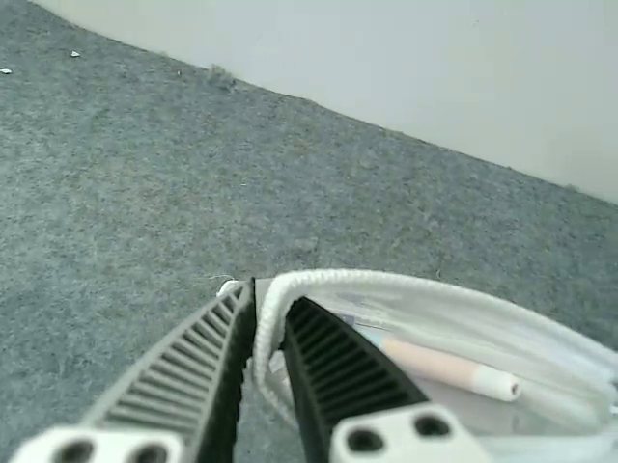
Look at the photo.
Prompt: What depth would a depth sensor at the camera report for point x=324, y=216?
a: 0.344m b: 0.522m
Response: a

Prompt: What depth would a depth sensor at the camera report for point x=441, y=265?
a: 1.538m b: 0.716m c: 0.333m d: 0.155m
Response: c

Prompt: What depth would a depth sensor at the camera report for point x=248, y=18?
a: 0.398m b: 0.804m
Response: a

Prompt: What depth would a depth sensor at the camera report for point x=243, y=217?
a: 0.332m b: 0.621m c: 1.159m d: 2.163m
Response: a

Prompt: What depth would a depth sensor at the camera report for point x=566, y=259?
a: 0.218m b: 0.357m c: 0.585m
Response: b

